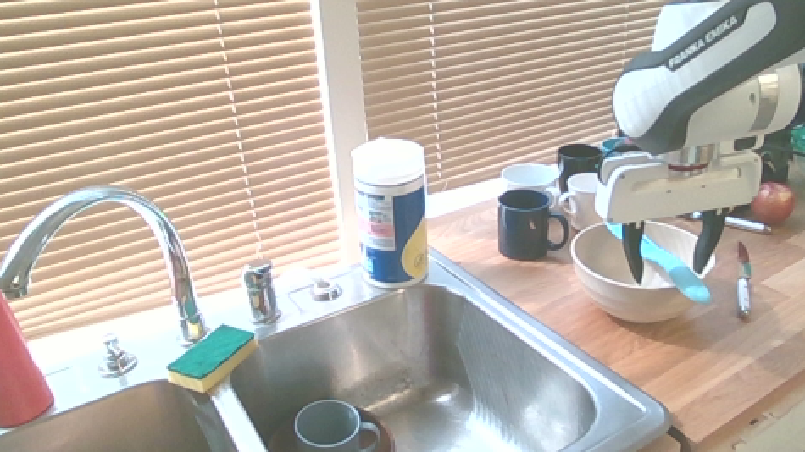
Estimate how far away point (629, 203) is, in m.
0.79
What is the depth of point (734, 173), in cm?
79.8
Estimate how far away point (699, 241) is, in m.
0.85
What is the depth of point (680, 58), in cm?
57.5
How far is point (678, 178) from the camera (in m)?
0.79
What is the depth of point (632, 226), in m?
0.81
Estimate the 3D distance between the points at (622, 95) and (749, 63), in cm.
14.3
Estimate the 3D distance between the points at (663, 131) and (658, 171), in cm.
17.3
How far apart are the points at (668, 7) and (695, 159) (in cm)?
17.0
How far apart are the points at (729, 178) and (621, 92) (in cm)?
24.4
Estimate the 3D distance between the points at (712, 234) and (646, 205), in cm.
11.2
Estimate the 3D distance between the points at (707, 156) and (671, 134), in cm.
16.3
